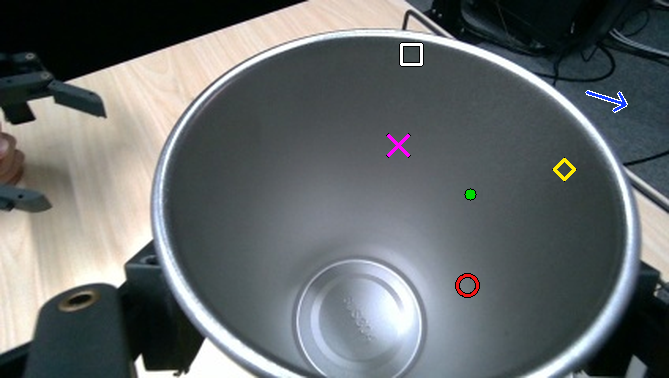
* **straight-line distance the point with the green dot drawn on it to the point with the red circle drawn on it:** 0.03 meters
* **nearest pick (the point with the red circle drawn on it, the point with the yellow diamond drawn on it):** the point with the yellow diamond drawn on it
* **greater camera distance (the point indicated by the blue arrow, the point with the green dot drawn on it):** the point indicated by the blue arrow
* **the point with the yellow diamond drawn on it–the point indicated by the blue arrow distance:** 1.68 meters
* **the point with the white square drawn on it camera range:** 0.08 meters
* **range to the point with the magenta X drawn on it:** 0.10 meters
